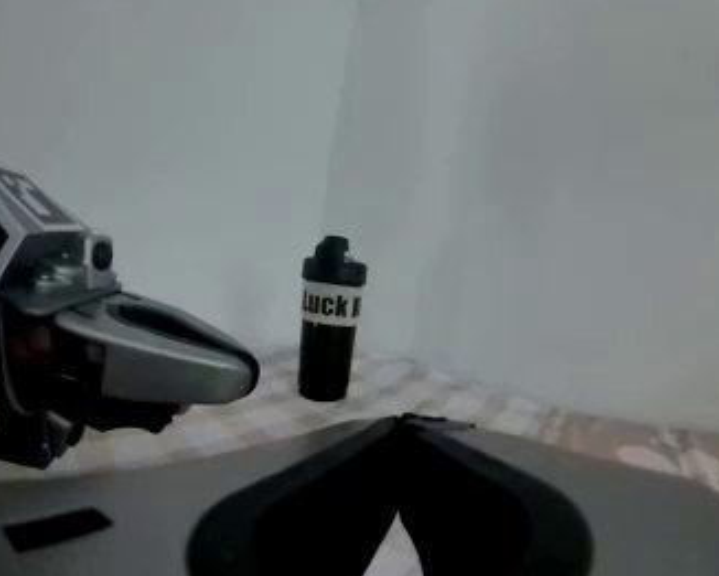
Of the surface at (256, 228) and the surface at (552, 124), the one nearer the lens is the surface at (552, 124).
Of the surface at (486, 199) and the black bottle at (334, 323), the camera is farther from the surface at (486, 199).
The surface at (219, 23) lies at roughly 52 centimeters from the camera.
Judging by eye, the surface at (537, 204) is 48 centimeters from the camera.
